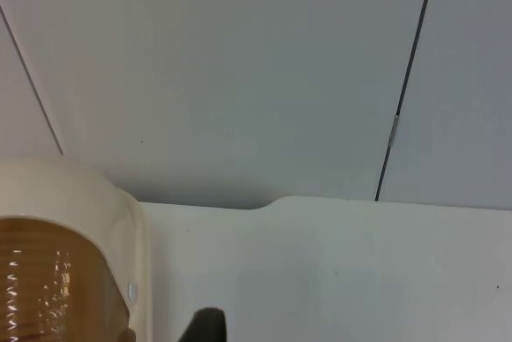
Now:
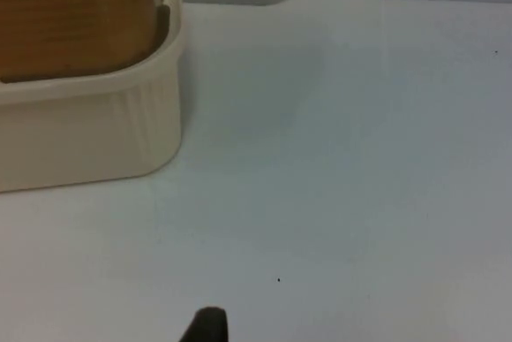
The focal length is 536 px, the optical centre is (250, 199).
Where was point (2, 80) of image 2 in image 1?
out of view
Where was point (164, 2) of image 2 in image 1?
[130, 322]
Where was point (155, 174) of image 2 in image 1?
out of view
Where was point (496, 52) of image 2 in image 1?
[498, 287]
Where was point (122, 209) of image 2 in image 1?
out of view
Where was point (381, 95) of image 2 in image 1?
out of view
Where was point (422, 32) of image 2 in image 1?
[417, 253]
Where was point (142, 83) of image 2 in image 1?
out of view
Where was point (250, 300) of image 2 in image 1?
out of view
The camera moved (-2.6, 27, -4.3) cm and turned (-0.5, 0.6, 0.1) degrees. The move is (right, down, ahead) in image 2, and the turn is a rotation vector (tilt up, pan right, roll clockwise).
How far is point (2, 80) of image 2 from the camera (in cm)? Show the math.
Match in image 1: out of view, so can't triangulate
Estimated depth ≈ 41.2 cm
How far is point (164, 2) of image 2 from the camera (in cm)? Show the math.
Match in image 1: (130, 322)
Lens distortion: small
With the camera's turn undone = (130, 322) rotated by (0.5, -0.6, -0.1) degrees = (125, 318)
Shift in y = 318 - 2 = 316 px
Pixels from centre = 318 - 199 = 119 px
Depth = (focal length * move down - pixels from centre * move ahead) / shift = (536 * 27 - 119 * (-4.3)) / 316 = (14472 - (-511.7)) / 316 = 14983.7 / 316 = 47.4 cm
